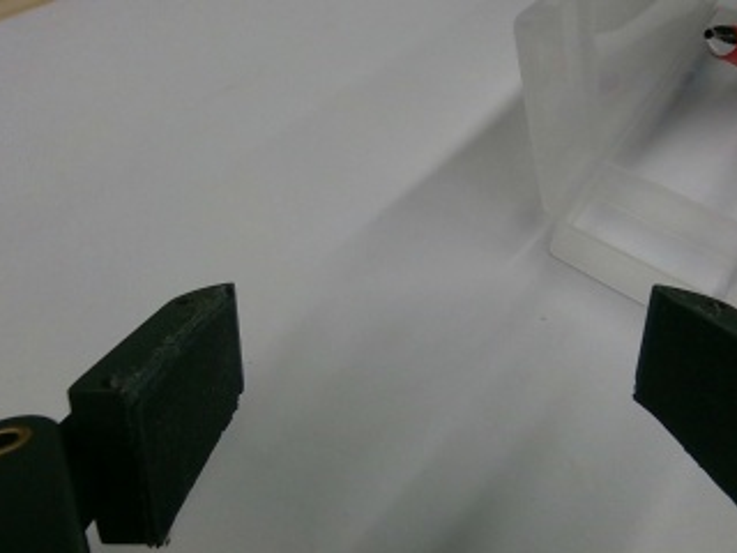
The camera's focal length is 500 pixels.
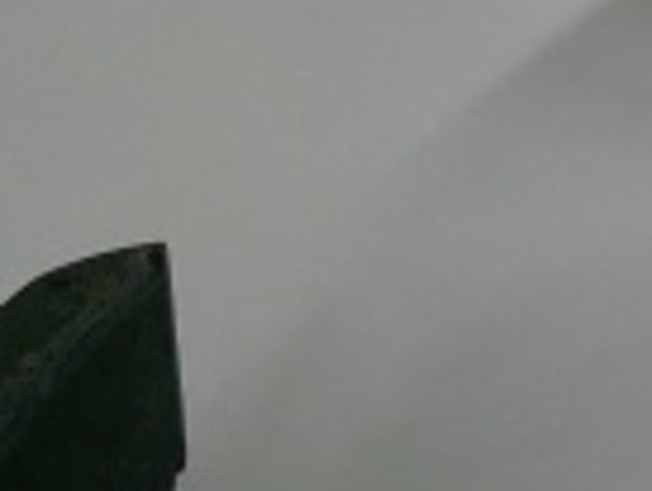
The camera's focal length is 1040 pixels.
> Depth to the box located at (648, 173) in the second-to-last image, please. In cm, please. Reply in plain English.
Close to 22.6 centimetres.
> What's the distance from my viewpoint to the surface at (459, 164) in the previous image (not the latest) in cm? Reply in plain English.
23.2 centimetres from the camera.
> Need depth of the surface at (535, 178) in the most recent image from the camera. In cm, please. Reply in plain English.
The surface at (535, 178) in the most recent image sits about 20.1 centimetres away.
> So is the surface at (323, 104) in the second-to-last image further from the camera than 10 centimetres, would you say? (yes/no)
Yes.
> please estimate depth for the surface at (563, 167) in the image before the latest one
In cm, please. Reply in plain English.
I'd say 19.2 centimetres.
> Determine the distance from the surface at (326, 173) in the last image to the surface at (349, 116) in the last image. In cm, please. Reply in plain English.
It's about 1.6 centimetres.
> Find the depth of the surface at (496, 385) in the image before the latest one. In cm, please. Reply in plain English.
About 16.9 centimetres.
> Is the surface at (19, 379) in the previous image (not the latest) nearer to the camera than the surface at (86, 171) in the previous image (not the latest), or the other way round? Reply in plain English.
The surface at (19, 379) in the previous image (not the latest) is in front.
